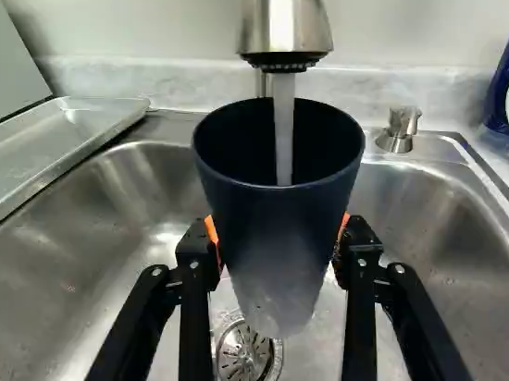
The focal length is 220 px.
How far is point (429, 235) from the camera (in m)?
0.309
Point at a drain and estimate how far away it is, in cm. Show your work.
Position in the image: (242, 352)
Edges: (217, 344), (281, 344)
Apparent span = 281 − 217 = 64 px
Real span ≈ 9.8 cm
Distance = focal length × real span ÷ apparent span = 220 × 9.8 ÷ 64 = 33.7 cm
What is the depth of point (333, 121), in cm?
12.7
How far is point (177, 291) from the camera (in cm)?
11.5
